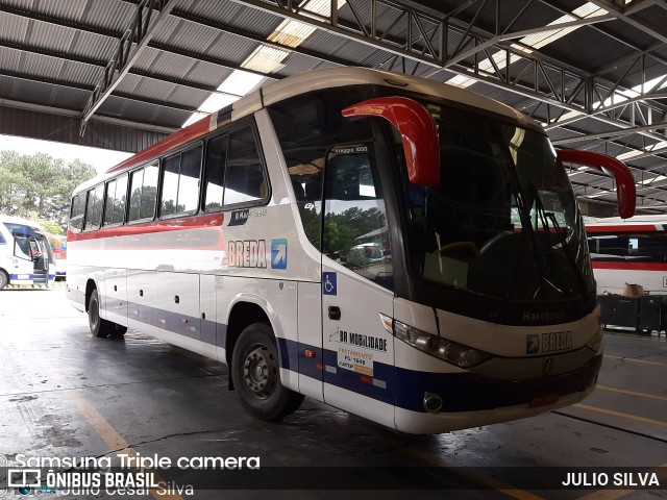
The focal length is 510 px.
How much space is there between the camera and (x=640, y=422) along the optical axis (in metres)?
5.25

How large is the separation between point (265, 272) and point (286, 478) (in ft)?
6.01

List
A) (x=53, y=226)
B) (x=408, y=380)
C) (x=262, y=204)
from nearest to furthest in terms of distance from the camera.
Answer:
1. (x=408, y=380)
2. (x=262, y=204)
3. (x=53, y=226)

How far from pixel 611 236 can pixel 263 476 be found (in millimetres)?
15171

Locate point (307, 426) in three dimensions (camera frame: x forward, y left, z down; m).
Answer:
(4.85, 0.24, 1.68)

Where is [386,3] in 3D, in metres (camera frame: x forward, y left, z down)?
(10.80, -1.12, -5.23)

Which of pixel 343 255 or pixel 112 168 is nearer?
pixel 343 255

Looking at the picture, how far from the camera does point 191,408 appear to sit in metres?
5.32

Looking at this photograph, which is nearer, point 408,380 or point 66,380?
point 408,380

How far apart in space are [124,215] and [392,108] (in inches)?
248

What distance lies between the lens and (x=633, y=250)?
15086 mm

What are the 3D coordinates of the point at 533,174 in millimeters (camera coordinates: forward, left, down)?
(4109, -1610, -609)

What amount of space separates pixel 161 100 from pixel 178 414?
515 inches

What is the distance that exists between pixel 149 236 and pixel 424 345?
5223 millimetres

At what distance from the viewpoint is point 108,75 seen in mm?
13578

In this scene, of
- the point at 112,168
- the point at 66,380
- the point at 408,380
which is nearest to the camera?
the point at 408,380

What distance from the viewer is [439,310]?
332cm

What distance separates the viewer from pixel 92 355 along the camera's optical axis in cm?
801

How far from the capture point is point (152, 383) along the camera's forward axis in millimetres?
6352

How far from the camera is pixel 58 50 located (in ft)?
42.2

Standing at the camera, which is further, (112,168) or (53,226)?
(53,226)

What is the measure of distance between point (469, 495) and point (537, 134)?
297cm

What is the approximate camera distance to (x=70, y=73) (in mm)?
14328
